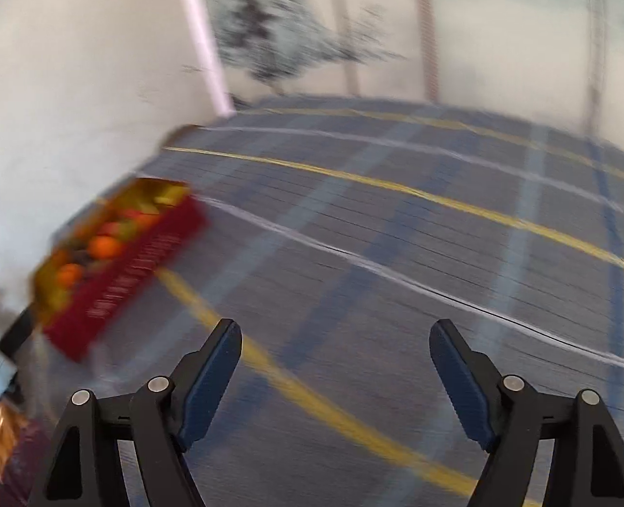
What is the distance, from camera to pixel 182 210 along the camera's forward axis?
293mm

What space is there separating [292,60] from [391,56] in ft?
1.973

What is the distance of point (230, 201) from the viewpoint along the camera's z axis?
0.359 m

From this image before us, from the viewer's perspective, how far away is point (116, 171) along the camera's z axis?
4.774 feet

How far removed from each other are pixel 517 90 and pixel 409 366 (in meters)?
0.825

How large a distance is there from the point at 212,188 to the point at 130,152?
1530 millimetres

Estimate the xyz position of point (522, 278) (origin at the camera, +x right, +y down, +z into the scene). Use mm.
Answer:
(160, 20, 185)

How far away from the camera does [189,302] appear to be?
0.245 m

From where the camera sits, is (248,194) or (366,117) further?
(366,117)

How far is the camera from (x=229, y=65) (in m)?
1.489

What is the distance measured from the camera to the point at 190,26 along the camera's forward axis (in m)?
1.365

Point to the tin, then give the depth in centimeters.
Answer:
(129, 273), 25.2 centimeters

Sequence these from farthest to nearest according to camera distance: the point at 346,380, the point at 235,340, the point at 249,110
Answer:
the point at 249,110
the point at 346,380
the point at 235,340

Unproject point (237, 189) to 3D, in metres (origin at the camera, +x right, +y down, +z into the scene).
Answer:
(-0.099, -0.084, 0.379)

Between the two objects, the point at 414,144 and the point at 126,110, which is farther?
the point at 126,110

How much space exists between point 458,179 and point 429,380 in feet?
0.758

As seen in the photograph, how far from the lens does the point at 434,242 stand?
9.23 inches

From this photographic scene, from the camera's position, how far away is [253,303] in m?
0.230
